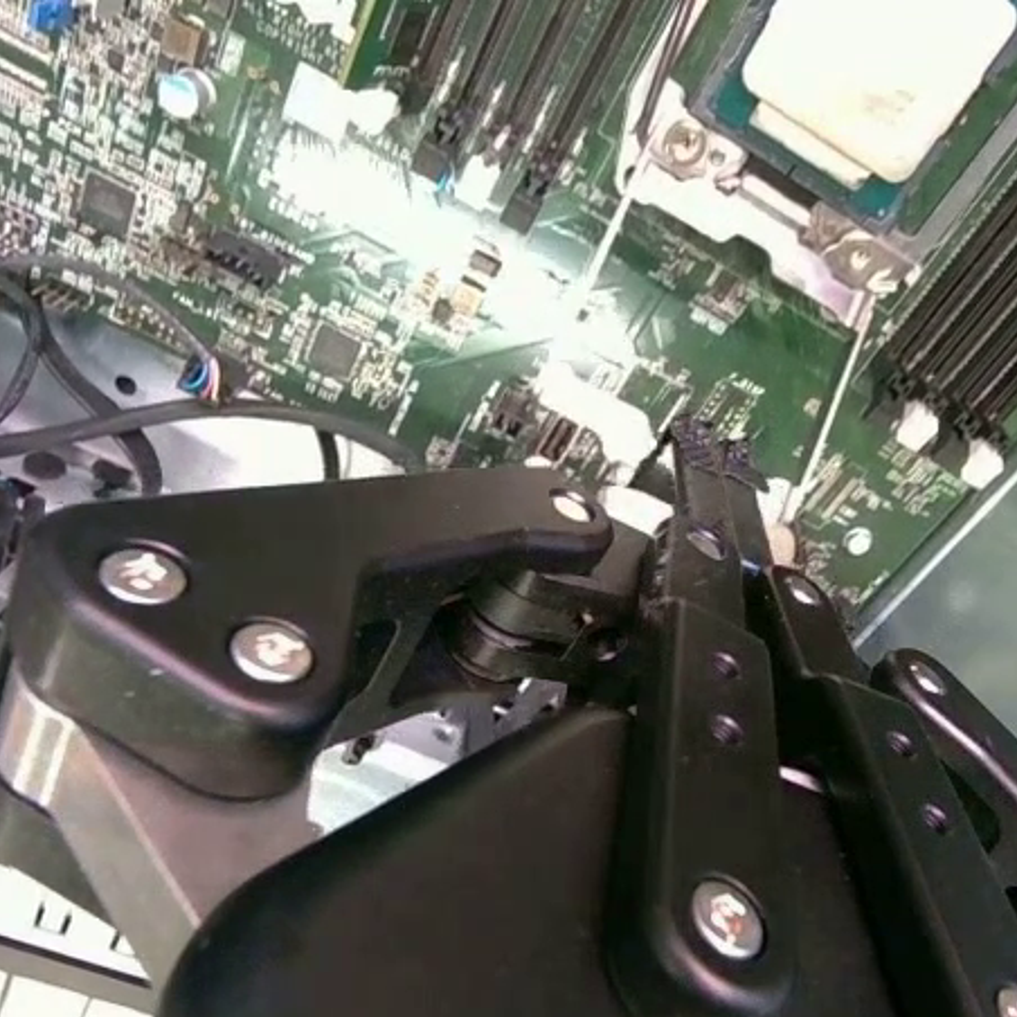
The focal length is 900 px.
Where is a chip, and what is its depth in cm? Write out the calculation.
Position in the image: (106, 203)
Endpoints: (79, 196), (134, 214)
Size in pixels = √((134 - 79)² + (214 - 196)²) = 58 px
Actual size ≈ 1.3 cm
Depth = focal length · actual size / size in pixels = 900 · 1.3 / 58 = 20.2 cm
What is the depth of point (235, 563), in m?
0.08
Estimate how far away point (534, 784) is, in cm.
7.4
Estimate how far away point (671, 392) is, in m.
0.23
